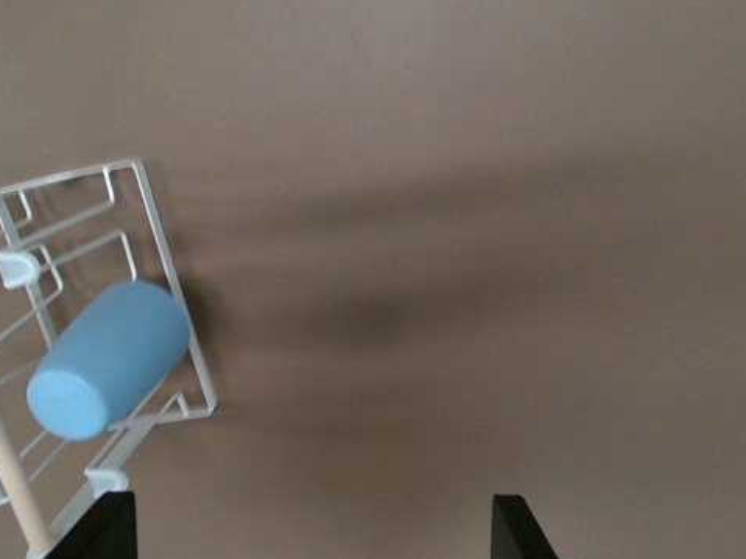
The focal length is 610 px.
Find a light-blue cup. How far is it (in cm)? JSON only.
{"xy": [126, 340], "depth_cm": 40.6}
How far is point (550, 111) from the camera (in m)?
0.429
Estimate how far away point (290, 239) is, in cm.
48.0
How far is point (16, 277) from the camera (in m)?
0.349
